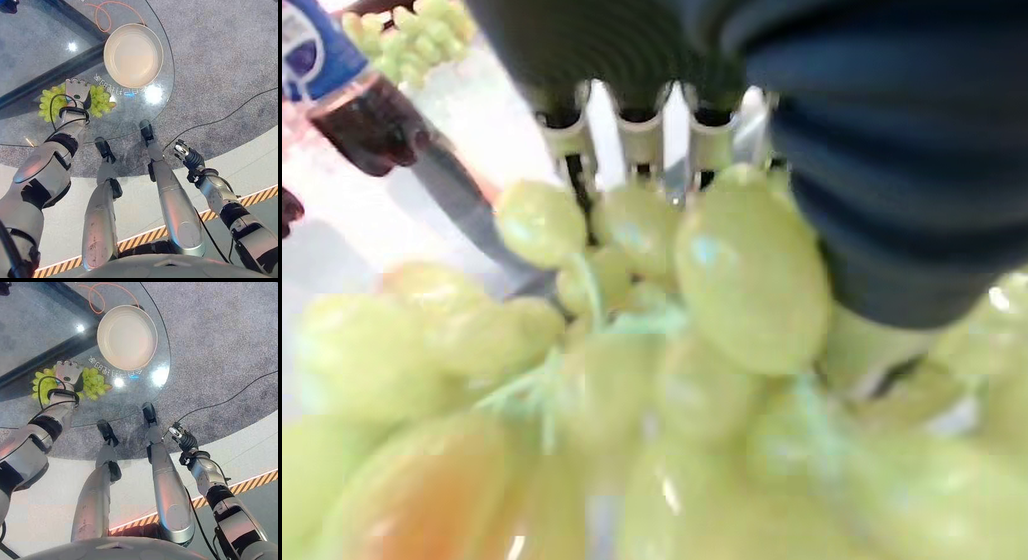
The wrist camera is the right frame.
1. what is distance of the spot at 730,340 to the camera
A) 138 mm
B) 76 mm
B) 76 mm
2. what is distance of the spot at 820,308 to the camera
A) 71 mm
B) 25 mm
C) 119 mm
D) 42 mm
A) 71 mm
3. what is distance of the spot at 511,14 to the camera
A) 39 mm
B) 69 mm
B) 69 mm
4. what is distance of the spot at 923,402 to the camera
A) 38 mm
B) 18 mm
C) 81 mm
C) 81 mm
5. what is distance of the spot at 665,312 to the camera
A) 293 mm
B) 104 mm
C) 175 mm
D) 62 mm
B) 104 mm
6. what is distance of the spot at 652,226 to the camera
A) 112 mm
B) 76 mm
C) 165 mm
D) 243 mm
A) 112 mm
